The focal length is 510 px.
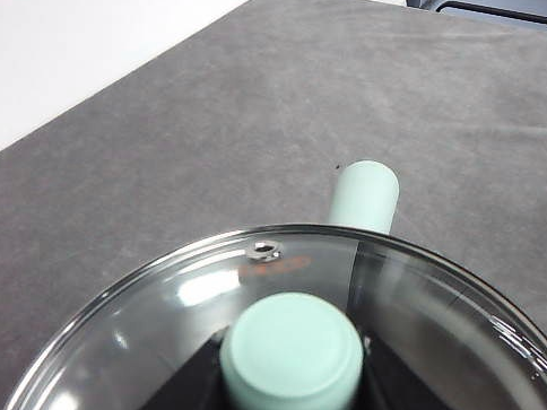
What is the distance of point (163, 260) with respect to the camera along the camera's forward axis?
0.185 metres

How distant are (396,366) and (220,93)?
49.7cm

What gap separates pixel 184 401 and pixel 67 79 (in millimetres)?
519

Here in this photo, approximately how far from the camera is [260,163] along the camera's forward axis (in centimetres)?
46.7

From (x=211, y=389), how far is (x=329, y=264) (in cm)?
10.2

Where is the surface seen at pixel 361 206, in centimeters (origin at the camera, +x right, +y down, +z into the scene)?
(4.0, 0.1, 23.3)

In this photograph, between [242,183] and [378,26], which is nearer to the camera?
[242,183]

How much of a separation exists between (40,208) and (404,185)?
303 millimetres

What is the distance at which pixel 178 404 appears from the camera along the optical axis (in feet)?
0.283

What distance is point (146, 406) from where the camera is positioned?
3.42 inches

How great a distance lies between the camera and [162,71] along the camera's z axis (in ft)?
1.983

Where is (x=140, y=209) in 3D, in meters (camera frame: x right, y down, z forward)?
(-0.109, 0.004, 0.425)

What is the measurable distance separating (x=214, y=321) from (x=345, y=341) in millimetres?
83

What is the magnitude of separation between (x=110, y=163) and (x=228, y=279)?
1.059 feet

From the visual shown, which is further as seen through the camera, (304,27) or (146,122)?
(304,27)

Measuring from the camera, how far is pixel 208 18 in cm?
70.2

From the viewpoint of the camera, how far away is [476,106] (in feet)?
1.713

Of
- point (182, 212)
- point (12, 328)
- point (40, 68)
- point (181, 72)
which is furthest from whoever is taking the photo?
point (181, 72)

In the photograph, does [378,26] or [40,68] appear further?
[378,26]

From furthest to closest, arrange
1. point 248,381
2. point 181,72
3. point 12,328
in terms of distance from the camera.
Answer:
1. point 181,72
2. point 12,328
3. point 248,381

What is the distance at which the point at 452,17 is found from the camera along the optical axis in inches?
27.17

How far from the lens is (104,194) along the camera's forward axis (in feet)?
1.447

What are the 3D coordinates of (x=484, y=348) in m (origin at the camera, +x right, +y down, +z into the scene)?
(0.068, 0.046, 0.162)
